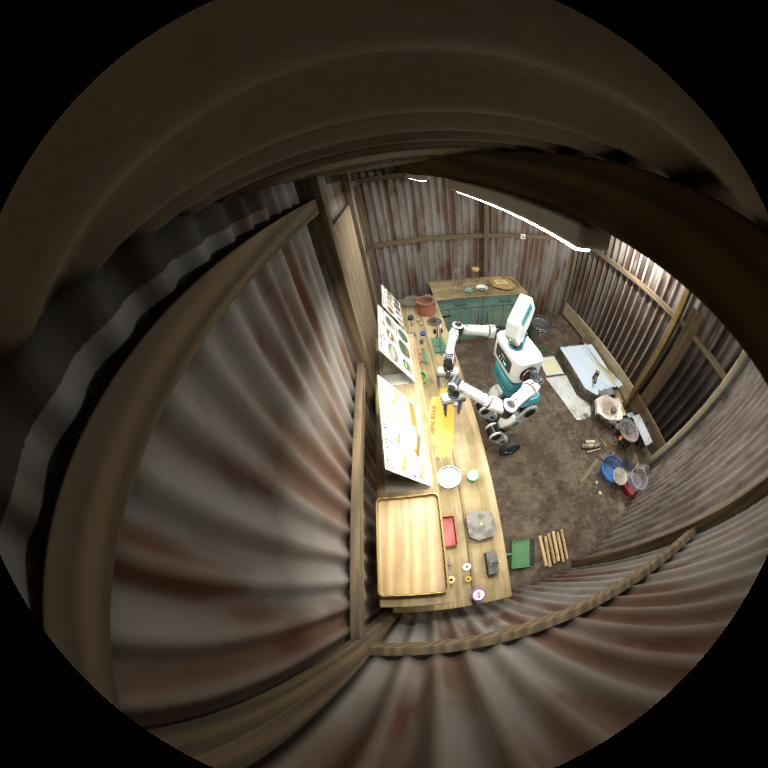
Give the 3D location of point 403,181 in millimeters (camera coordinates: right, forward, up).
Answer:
(208, 2095, 2161)

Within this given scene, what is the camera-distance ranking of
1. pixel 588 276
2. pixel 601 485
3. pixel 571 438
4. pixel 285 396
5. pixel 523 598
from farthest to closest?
1. pixel 588 276
2. pixel 571 438
3. pixel 601 485
4. pixel 523 598
5. pixel 285 396

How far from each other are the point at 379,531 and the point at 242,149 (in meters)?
1.053

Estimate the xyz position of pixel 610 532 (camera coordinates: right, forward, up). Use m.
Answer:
(2.006, 1.315, -1.315)

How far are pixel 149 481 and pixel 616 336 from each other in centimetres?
376.1

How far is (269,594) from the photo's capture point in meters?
0.294

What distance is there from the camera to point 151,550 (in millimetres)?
132

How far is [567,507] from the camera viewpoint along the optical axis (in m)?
1.617

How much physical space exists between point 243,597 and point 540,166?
0.738 metres

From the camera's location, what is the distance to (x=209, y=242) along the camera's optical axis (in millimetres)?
292

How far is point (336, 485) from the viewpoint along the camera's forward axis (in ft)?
2.540

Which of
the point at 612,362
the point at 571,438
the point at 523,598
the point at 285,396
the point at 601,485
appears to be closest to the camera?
the point at 285,396

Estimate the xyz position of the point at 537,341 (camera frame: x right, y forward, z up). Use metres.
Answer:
(2.055, 2.932, 0.569)

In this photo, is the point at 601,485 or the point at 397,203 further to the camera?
the point at 397,203

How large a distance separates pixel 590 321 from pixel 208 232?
13.141 feet

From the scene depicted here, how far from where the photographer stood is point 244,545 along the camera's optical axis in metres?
0.292

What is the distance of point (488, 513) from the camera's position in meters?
1.090

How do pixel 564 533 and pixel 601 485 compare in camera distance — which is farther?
pixel 601 485

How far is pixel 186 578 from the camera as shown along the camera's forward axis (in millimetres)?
158

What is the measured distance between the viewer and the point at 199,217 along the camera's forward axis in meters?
0.258

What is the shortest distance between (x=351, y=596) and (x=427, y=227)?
3.173 m

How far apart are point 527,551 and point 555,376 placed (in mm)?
2005
